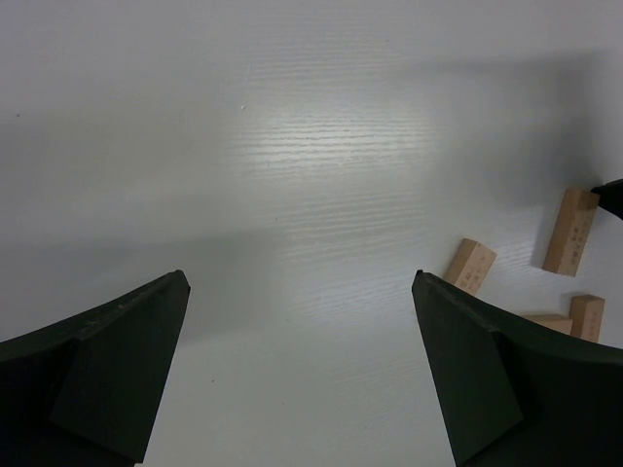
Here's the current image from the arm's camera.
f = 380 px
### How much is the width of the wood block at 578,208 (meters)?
0.030

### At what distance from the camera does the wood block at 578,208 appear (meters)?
0.322

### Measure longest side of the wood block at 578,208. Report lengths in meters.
0.074

